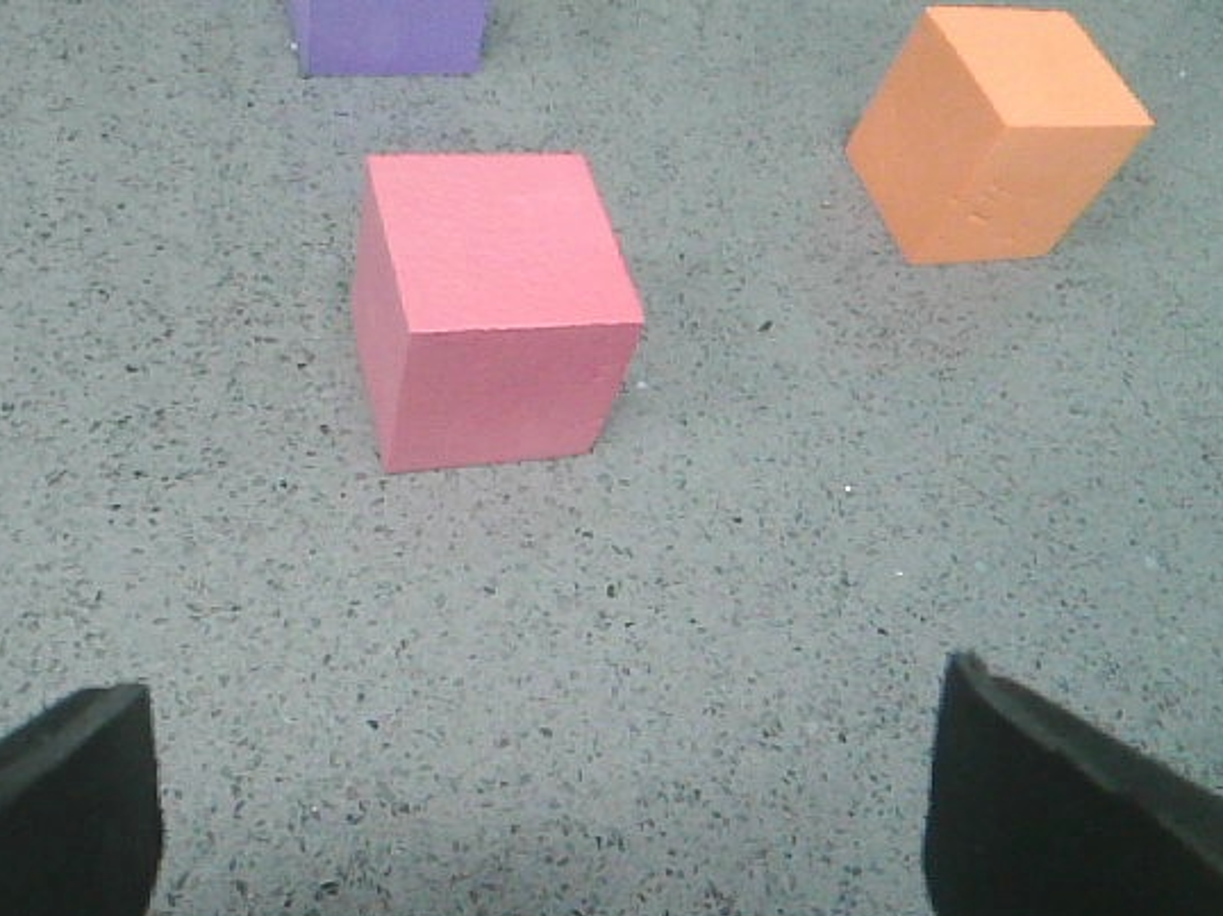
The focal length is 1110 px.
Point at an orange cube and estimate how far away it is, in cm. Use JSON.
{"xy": [994, 128], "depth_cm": 35.0}
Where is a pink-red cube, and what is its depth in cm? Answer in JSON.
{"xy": [489, 307], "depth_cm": 26.4}
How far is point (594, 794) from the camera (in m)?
0.26
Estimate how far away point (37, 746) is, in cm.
8.5
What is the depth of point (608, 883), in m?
0.25
